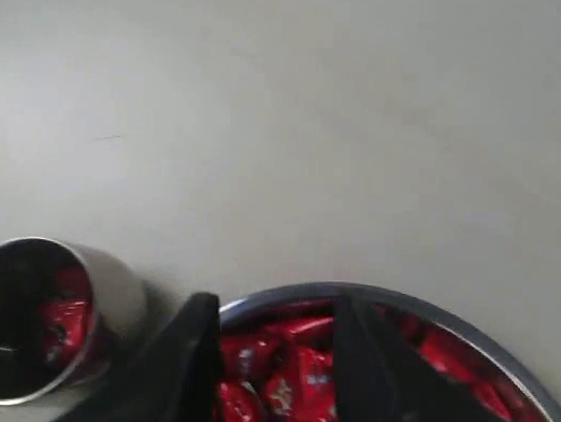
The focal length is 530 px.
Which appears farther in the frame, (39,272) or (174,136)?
(174,136)

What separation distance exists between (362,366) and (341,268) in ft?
0.650

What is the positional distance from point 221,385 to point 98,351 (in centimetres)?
5.9

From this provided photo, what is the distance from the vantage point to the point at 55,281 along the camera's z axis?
261mm

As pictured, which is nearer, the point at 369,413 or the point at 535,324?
the point at 369,413

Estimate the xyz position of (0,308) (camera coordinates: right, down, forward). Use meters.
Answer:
(-0.128, 0.044, 0.247)

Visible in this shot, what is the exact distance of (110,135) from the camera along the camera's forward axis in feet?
1.052

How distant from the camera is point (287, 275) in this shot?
0.291m

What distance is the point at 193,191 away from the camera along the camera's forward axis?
0.307 metres

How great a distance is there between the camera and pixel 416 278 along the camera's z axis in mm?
285

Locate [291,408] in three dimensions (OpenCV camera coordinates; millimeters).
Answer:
(5, 92, 253)

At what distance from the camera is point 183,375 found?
8.2 centimetres

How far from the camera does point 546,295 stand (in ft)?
0.909

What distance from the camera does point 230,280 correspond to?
11.51 inches

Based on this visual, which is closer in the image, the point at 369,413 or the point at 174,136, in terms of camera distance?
the point at 369,413

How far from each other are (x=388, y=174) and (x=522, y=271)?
0.281 ft

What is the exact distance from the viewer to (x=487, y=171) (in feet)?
0.970

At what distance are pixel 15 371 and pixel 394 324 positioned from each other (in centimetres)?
17.6

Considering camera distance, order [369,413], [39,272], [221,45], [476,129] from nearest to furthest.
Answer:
[369,413], [39,272], [476,129], [221,45]

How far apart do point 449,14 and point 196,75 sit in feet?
0.525

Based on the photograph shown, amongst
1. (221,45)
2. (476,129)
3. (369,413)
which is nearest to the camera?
(369,413)

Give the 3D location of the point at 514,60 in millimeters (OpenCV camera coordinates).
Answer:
(137, -88, 310)

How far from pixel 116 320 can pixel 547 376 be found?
20.9 cm
